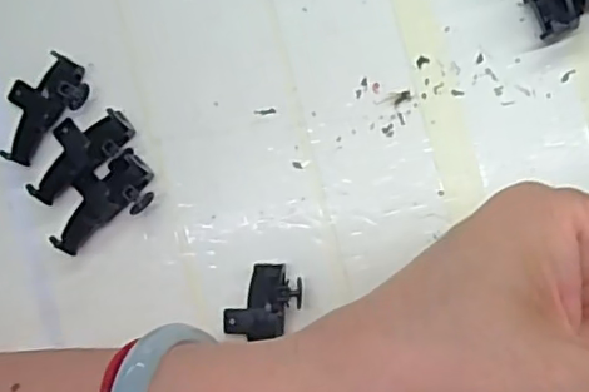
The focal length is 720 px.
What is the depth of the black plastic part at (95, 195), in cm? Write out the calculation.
Edges: (49, 240), (153, 172)
True size: about 4.3 cm
Apparent size = sqrt((153 - 49)^2 + (240 - 172)^2) = 124 px
Depth = focal length * true size / apparent size = 720 * 4.3 / 124 = 25.0 cm
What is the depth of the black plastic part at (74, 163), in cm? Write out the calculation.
Edges: (26, 188), (122, 114)
True size: about 4.3 cm
Apparent size = sqrt((122 - 26)^2 + (188 - 114)^2) = 121 px
Depth = focal length * true size / apparent size = 720 * 4.3 / 121 = 25.6 cm
